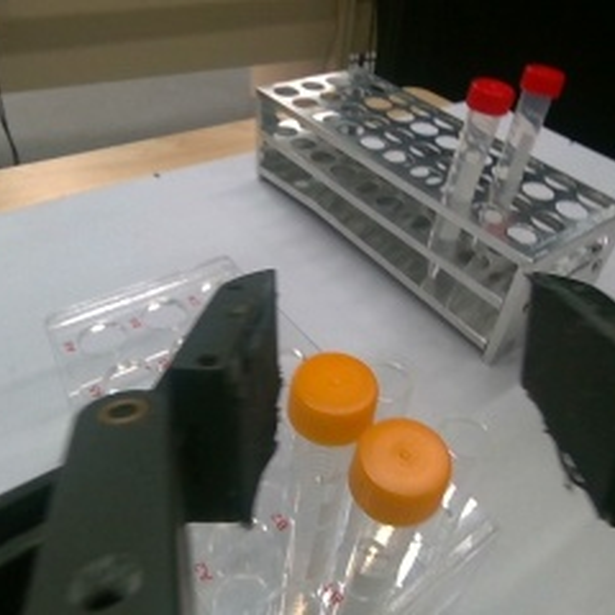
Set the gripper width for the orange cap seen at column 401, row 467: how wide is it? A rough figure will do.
Roughly 0.02 metres.
